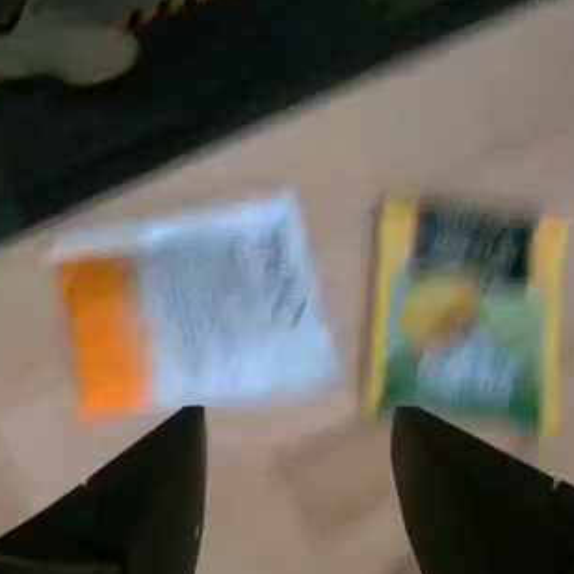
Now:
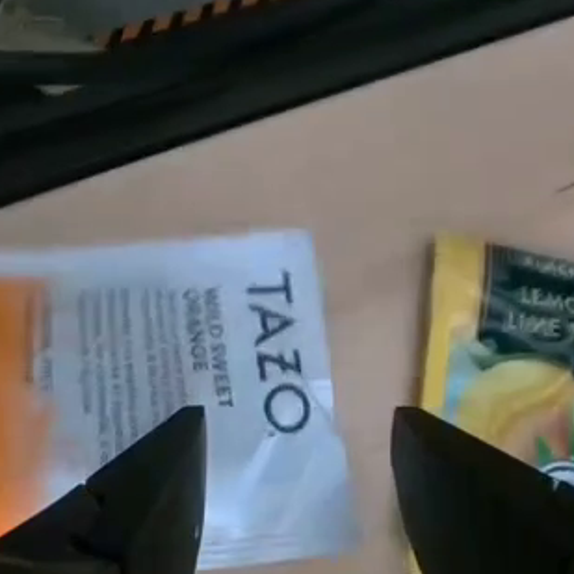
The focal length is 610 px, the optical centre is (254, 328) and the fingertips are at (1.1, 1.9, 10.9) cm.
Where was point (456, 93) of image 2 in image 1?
[400, 93]
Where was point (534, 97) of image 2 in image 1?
[457, 91]
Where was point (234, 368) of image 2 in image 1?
[252, 293]
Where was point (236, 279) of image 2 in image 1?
[250, 236]
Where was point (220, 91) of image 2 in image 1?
[238, 107]
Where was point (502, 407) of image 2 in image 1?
[430, 309]
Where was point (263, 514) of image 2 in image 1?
[276, 377]
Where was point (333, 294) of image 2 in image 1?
[316, 236]
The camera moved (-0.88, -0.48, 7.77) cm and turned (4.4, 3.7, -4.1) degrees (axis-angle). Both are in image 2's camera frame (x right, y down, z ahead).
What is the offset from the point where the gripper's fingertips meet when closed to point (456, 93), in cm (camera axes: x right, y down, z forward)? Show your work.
In image 1: (400, 93)
Lens distortion: small
Without the rotation = (400, 93) rotated by (-4.4, -3.7, 4.1) degrees = (370, 157)
Parallax in x = 370 - 456 = -86 px
Pixels from centre = 370 - 254 = 116 px
Depth = (focal length * move right - pixels from centre * move ahead) / parallax = (610 * (-0.88) - 116 * 7.77) / (-86) = (-536.8 - 901.32) / (-86) = -1438.12 / (-86) = 16.7 cm
Right of the camera = (x - centre x) * depth / focal length = (456 - 254) * 16.7 / 610 = 5.5 cm
Down from the camera = (y - centre y) * depth / focal length = (93 - 328) * 16.7 / 610 = -6.4 cm
Offset = (right, down, depth) - fingertips = (5.5, -6.4, 16.7) - (1.1, 1.9, 10.9) = (4.4, -8.3, 5.8) cm
If I closed now, would that point be between the fingertips? no
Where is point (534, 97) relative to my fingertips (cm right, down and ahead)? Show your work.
In image 1: (457, 91)
Lens distortion: small
Without the rotation = (457, 91) rotated by (-4.4, -3.7, 4.1) degrees = (424, 160)
Parallax in x = 424 - 534 = -110 px
Pixels from centre = 424 - 254 = 170 px
Depth = (focal length * move right - pixels from centre * move ahead) / parallax = (610 * (-0.88) - 170 * 7.77) / (-110) = (-536.8 - 1320.9) / (-110) = -1857.7 / (-110) = 16.9 cm
Right of the camera = (x - centre x) * depth / focal length = (534 - 254) * 16.9 / 610 = 7.8 cm
Down from the camera = (y - centre y) * depth / focal length = (97 - 328) * 16.9 / 610 = -6.4 cm
Offset = (right, down, depth) - fingertips = (7.8, -6.4, 16.9) - (1.1, 1.9, 10.9) = (6.7, -8.3, 6.0) cm
If I closed now, would that point be between the fingertips? no
